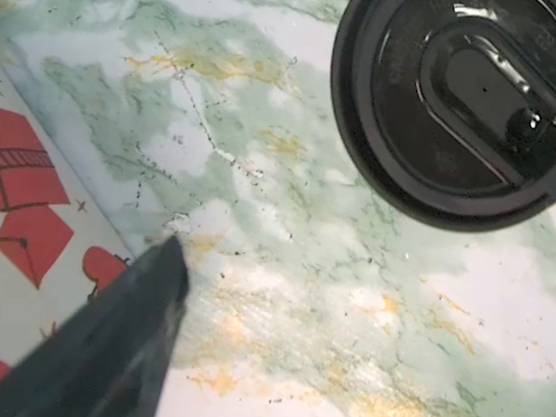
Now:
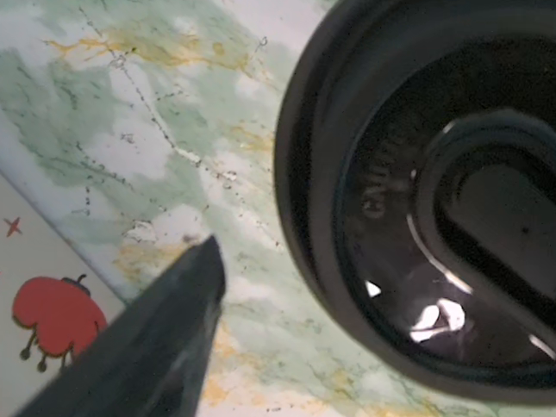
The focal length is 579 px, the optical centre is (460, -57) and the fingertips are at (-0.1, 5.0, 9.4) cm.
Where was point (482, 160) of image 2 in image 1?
[460, 44]
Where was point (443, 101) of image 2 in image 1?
[436, 9]
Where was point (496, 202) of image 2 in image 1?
[468, 72]
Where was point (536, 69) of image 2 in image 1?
out of view
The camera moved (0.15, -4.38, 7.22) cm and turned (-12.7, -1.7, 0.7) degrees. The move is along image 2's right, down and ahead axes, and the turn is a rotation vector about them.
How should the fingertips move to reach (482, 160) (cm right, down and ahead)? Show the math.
In image 1: (460, 44)
Lens distortion: small
With the camera's turn undone = (460, 44) rotated by (12.7, 1.7, -0.7) degrees = (478, -85)
Shift in y = -85 - 160 = -245 px
Pixels from centre = -85 - (-57) = -28 px
Depth = (focal length * move down - pixels from centre * move ahead) / shift = (579 * (-4.38) - (-28) * 7.22) / (-245) = (-2536.02 - (-202.16)) / (-245) = -2333.86 / (-245) = 9.5 cm
Right of the camera: about 0.4 cm
Down from the camera: about 3.4 cm
Offset = (right, down, depth) - fingertips = (0.4, 3.4, 9.5) - (-0.1, 5.0, 9.4) = (0.5, -1.6, 0.1) cm
Between the fingers? maybe
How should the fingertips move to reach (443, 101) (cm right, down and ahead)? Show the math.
In image 1: (436, 9)
Lens distortion: small
With the camera's turn undone = (436, 9) rotated by (12.7, 1.7, -0.7) degrees = (453, -120)
Shift in y = -120 - 101 = -221 px
Pixels from centre = -120 - (-57) = -63 px
Depth = (focal length * move down - pixels from centre * move ahead) / shift = (579 * (-4.38) - (-63) * 7.22) / (-221) = (-2536.02 - (-454.86)) / (-221) = -2081.16 / (-221) = 9.4 cm
Right of the camera: about -0.3 cm
Down from the camera: about 2.4 cm
Offset = (right, down, depth) - fingertips = (-0.3, 2.4, 9.4) - (-0.1, 5.0, 9.4) = (-0.2, -2.6, 0.0) cm
Between the fingers? no
